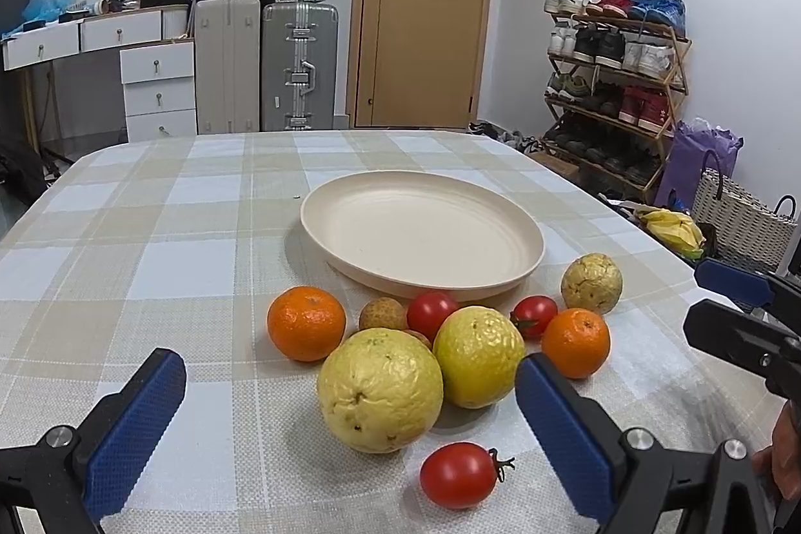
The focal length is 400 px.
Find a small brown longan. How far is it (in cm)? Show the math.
Position in the image: (382, 315)
Edges: (359, 313), (406, 313)
Size in the image = 406 − 359 = 47 px
Actual size ≈ 3.0 cm
Depth = focal length × actual size ÷ size in the image = 400 × 3.0 ÷ 47 = 25.5 cm
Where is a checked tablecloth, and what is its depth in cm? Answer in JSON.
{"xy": [114, 245], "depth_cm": 33.6}
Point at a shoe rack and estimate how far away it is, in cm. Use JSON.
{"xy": [611, 92], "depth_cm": 153.5}
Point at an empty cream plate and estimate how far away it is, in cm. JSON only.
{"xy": [521, 227], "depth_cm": 38.0}
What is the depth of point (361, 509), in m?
0.156
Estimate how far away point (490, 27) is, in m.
2.484
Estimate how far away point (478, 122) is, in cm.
278.2
